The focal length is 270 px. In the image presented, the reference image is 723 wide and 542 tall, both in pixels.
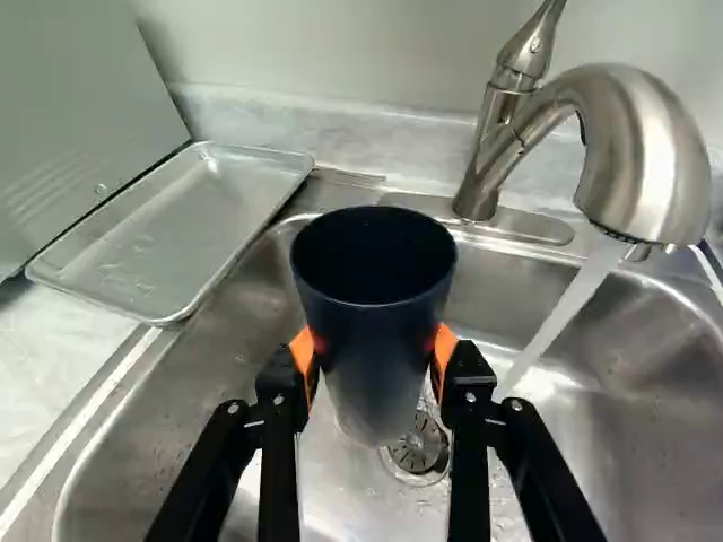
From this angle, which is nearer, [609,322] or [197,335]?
[197,335]

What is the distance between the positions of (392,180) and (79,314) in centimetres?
43.7

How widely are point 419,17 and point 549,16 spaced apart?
17.2 centimetres

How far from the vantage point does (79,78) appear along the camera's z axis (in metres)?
0.298

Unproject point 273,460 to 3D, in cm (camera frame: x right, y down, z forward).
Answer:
(-3.6, 6.5, 9.8)

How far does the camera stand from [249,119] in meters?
0.445

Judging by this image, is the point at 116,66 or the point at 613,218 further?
the point at 116,66

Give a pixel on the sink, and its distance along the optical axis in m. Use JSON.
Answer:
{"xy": [627, 451], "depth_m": 0.332}

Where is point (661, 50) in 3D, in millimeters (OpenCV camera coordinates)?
(315, -254, 270)

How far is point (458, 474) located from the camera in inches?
3.65

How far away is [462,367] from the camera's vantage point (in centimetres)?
13.0

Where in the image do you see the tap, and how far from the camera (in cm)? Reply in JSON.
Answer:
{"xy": [651, 147], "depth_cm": 10.8}

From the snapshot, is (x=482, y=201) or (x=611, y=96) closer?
(x=611, y=96)

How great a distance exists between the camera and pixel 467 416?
0.377 feet

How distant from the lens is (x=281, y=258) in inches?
15.74

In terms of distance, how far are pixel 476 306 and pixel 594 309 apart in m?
0.146

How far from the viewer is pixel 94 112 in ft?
1.054

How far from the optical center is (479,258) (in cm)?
35.8

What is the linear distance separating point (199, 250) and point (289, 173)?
0.632ft
